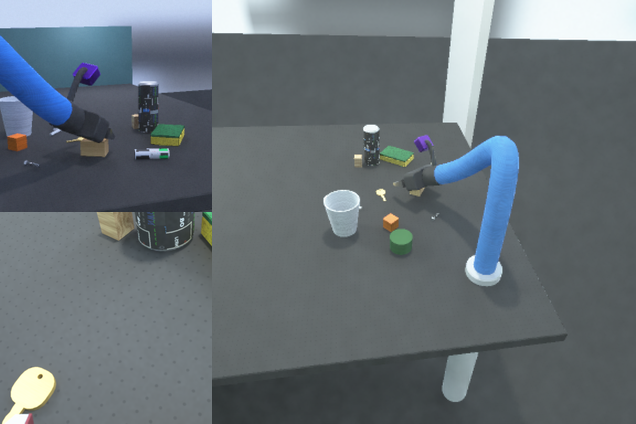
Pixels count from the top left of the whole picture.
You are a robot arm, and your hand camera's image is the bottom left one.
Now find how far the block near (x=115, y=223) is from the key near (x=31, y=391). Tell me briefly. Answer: About 6.6in.
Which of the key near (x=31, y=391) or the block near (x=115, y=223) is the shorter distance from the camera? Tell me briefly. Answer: Should be the key.
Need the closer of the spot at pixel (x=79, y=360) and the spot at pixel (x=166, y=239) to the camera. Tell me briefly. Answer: The spot at pixel (x=79, y=360), I think.
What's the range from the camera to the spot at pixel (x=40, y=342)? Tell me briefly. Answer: The spot at pixel (x=40, y=342) sits about 8.5in away.
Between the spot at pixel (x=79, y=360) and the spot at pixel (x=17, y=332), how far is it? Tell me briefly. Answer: Around 2.5in.
